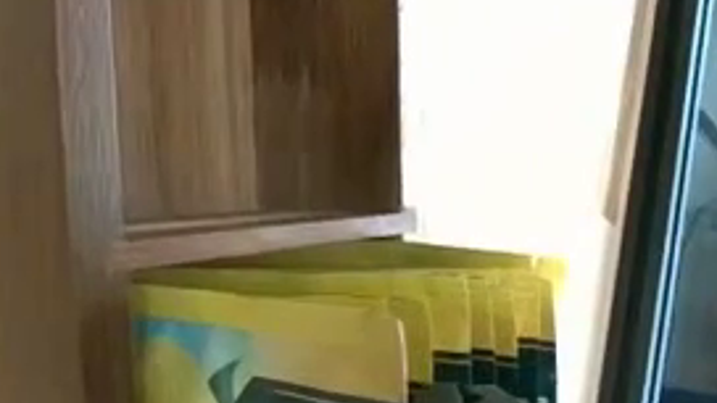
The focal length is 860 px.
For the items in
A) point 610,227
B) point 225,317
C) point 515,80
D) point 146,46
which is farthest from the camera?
point 610,227

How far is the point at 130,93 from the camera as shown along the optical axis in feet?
0.552

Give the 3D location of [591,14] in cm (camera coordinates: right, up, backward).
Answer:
(9.2, 7.3, -34.4)

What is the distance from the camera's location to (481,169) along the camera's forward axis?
28.3 cm

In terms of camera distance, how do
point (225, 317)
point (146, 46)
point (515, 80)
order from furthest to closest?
point (515, 80), point (146, 46), point (225, 317)

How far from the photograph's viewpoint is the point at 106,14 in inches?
4.63

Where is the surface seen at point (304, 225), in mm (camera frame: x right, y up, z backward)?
(-9, -4, -146)

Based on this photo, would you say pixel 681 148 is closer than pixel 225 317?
No

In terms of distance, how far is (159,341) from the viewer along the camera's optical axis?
0.397 ft

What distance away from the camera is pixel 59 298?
11.7 centimetres

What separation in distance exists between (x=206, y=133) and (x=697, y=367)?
276.2cm

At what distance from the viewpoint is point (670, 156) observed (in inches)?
14.74

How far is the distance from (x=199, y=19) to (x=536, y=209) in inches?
6.62

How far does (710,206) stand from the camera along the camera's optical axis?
110.67 inches

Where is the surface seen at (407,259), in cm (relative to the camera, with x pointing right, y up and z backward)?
(0.8, -1.0, -14.4)

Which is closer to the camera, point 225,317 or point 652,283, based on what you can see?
point 225,317

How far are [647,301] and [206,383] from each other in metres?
0.285

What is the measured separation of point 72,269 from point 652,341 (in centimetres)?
30.0

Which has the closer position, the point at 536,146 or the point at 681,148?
the point at 536,146

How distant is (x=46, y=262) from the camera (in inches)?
4.65

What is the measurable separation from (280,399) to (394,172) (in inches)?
2.62

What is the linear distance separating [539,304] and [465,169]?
0.147 m

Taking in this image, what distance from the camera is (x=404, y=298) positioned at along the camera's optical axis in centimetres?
11.6
